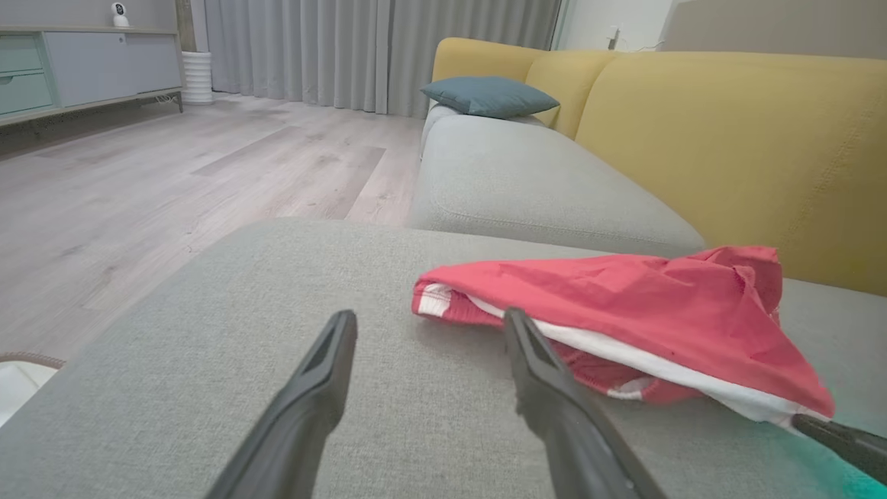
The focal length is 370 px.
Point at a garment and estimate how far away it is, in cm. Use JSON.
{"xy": [626, 302], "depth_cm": 28.7}
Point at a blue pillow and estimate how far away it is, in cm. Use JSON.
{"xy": [488, 97], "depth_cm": 159.3}
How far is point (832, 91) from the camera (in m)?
0.547
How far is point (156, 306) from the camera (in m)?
0.310
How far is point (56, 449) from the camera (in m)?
0.198
